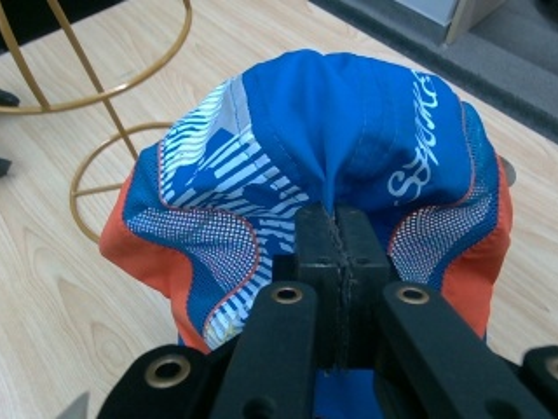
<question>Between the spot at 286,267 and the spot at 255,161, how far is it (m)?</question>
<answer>~0.041 m</answer>
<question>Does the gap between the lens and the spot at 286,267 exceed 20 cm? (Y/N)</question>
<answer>N</answer>
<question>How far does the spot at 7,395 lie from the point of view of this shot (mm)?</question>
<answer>~294 mm</answer>
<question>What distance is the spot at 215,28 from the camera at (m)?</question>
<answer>~0.537 m</answer>
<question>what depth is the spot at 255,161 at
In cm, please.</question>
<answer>~12.0 cm</answer>
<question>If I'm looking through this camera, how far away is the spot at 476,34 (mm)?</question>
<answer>~1497 mm</answer>
